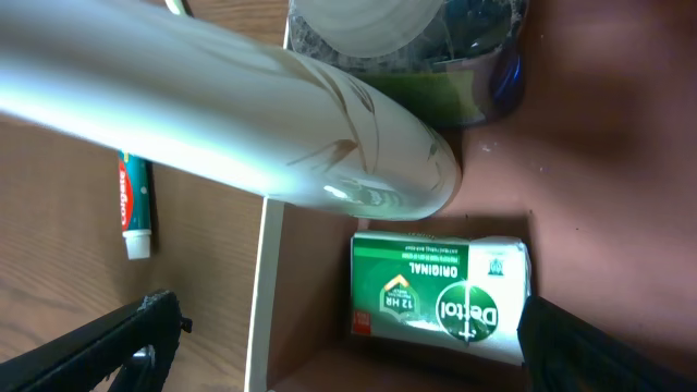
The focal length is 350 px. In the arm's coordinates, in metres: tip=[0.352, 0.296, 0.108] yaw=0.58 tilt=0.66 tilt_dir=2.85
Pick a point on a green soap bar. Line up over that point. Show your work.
Green soap bar: pixel (441, 288)
Where the gripper would land: (424, 276)
Gap right in the image ≈ 0.008 m
Gap up in the image ≈ -0.005 m
Image right, in the arm's axes = (cos(yaw), sin(yaw)) = (cos(0.58), sin(0.58)) = (0.836, 0.548)
Image up, in the arm's axes = (-sin(yaw), cos(yaw)) = (-0.548, 0.836)
Move = gap right × image right + gap up × image up = 0.008 × (0.836, 0.548) + (-0.005) × (-0.548, 0.836) = (0.009, 0.000) m
Target = tip + move = (0.352, 0.296) + (0.009, 0.000) = (0.361, 0.296) m
Distance to move = √(0.009² + 0.000²) = 0.009 m
Already lined up (within 0.02 m)? 0.009 < 0.02, so yes
